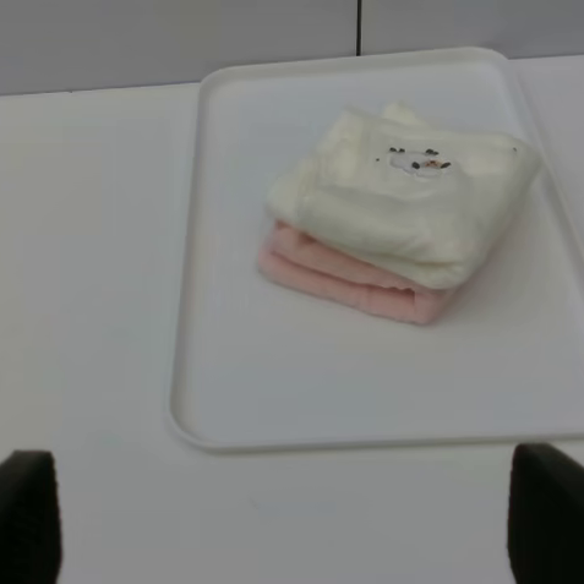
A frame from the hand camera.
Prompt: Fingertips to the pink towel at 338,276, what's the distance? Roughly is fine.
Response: about 0.34 metres

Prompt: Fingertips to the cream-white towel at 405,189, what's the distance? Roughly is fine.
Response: about 0.35 metres

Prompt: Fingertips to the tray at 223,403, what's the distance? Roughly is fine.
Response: about 0.32 metres

